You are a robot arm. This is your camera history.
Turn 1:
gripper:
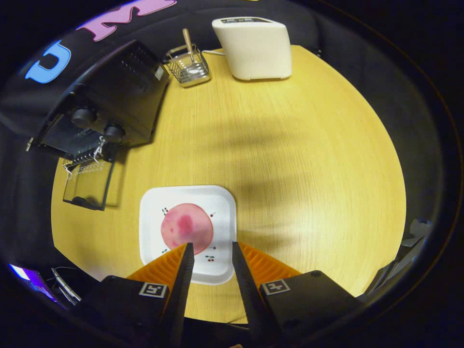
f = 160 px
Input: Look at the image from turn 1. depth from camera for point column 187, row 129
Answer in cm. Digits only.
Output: 26.4
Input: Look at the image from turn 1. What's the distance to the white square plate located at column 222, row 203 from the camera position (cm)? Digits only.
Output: 20.9
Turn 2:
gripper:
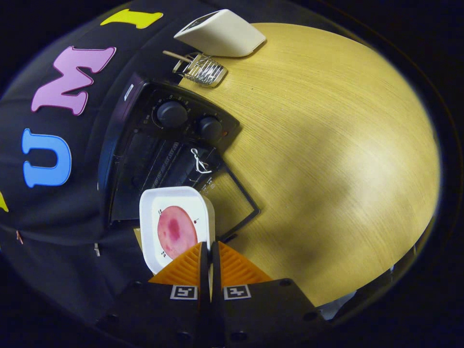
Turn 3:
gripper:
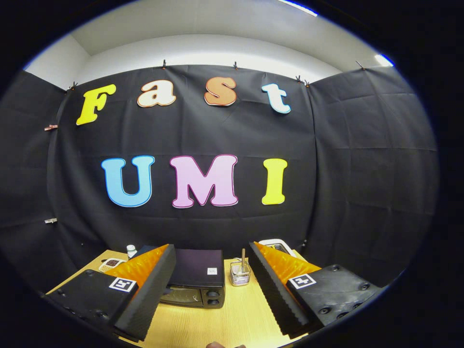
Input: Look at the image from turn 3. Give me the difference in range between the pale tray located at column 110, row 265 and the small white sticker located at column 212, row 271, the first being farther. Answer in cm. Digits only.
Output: 11.2
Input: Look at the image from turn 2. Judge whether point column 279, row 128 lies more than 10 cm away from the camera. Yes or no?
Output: yes
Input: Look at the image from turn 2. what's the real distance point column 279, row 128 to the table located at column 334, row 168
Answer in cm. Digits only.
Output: 11.7
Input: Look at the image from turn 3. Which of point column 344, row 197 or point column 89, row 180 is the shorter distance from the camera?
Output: point column 89, row 180
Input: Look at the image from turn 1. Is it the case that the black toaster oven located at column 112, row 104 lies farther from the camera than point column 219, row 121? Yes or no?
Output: no
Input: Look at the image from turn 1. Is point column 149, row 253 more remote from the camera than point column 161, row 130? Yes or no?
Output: no
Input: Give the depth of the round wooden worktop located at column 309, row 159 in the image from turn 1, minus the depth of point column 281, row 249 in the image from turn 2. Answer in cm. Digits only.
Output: -3.6
